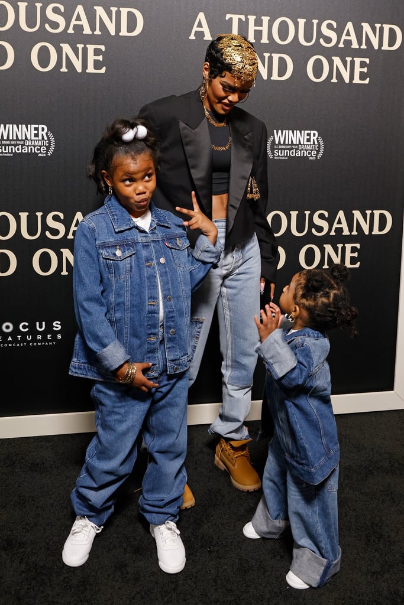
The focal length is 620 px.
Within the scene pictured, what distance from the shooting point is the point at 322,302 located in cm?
173

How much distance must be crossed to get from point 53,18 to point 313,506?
2062mm

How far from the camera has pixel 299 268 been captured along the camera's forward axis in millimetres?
2924

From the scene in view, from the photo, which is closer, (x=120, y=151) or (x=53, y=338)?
(x=120, y=151)

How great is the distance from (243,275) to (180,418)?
0.62 m

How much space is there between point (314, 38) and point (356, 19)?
0.21 metres

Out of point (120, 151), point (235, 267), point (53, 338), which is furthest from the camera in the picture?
point (53, 338)

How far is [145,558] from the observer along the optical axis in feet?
6.57

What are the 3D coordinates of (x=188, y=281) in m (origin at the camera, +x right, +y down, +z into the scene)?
(-0.04, -0.07, 1.94)

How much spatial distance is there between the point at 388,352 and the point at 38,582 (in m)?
2.01

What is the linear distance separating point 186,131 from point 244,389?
3.42 ft

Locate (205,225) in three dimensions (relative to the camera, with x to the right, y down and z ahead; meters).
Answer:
(0.01, -0.25, 1.99)

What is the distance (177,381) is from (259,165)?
87 centimetres

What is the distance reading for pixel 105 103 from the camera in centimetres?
257

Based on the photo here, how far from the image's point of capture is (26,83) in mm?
2490

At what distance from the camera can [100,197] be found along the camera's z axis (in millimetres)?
2615

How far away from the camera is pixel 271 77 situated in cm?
269

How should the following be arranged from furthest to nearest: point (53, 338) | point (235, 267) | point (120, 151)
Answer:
point (53, 338)
point (235, 267)
point (120, 151)

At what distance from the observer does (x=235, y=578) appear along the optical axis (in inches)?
75.5

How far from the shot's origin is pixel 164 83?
259 cm

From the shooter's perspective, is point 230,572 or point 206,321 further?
point 206,321

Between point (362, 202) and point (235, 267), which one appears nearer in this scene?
point (235, 267)

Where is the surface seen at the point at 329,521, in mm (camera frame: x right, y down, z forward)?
(379, 652, 1842)
